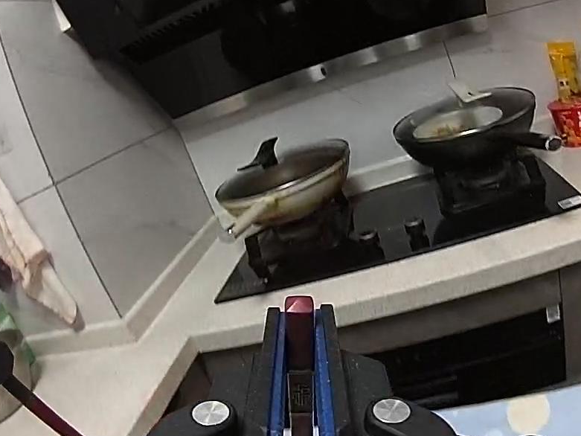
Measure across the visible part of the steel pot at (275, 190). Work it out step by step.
Physical size: about 30.3 cm
Edge pixels: (216, 198), (348, 161)
Size in the image = sqrt((348 - 216)^2 + (198 - 161)^2) = 137 px
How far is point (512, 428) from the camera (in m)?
0.444
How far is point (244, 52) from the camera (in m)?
1.091
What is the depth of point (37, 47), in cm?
80.4
